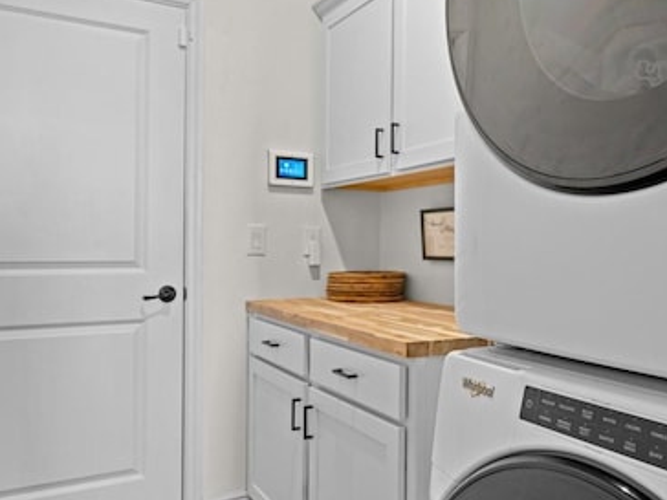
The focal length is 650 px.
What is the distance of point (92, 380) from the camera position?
2.45m

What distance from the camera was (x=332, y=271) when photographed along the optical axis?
9.09ft

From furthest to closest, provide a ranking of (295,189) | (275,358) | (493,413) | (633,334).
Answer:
(295,189) > (275,358) > (493,413) > (633,334)

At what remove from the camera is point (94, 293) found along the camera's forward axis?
2.45 metres

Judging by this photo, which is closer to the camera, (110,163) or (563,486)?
(563,486)

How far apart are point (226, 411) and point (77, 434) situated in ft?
1.70

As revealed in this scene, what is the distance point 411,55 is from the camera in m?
2.04

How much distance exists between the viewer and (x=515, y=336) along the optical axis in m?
0.83

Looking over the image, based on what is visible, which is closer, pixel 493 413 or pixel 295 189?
pixel 493 413

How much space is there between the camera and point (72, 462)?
243cm

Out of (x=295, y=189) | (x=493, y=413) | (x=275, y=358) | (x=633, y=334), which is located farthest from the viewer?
(x=295, y=189)

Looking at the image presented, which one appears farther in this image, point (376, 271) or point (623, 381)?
point (376, 271)

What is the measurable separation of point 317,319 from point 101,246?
954mm

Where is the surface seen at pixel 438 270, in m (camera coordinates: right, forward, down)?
(0.40, 2.42, 0.08)

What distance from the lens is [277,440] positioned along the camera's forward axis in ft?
7.45

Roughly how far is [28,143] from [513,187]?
201 cm

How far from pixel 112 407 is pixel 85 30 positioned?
136 centimetres

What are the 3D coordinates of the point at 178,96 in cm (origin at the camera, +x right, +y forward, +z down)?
(-58, 256, -58)

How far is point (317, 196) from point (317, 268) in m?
0.30

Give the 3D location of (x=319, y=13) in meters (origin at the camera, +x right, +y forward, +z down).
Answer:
(-0.05, 2.68, -0.97)

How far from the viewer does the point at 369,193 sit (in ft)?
9.37

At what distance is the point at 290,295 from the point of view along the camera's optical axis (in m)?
2.72

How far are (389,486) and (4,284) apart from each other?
1.52m
